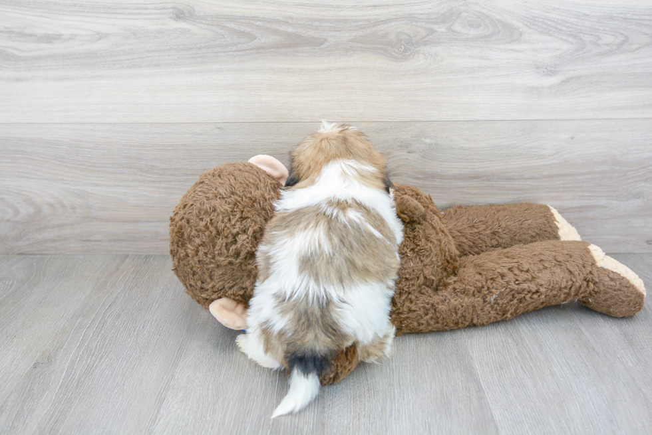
Prompt: The brown stuffed animal less wide than 3 inches? (Y/N)
Response: N.

Prompt: What is the real-world size of the shih tzu puppy at 325,263 at its longest?
Response: around 10.4 inches

Prompt: Give me the width of the shih tzu puppy at 325,263, please.
Response: Somewhere near 5.0 inches.

Prompt: How far does the brown stuffed animal at 432,256 sit from the shih tzu puppy at 325,263?
Response: They're about 5.1 inches apart.

Prompt: longest dimension the brown stuffed animal
Response: It comes to about 19.0 inches.

Prompt: What's the distance to the brown stuffed animal from the camera position?
Response: I'd estimate 21.3 inches.

Prompt: How far from the camera would you say the shih tzu puppy at 325,263 is?
Response: 18.6 inches or so.

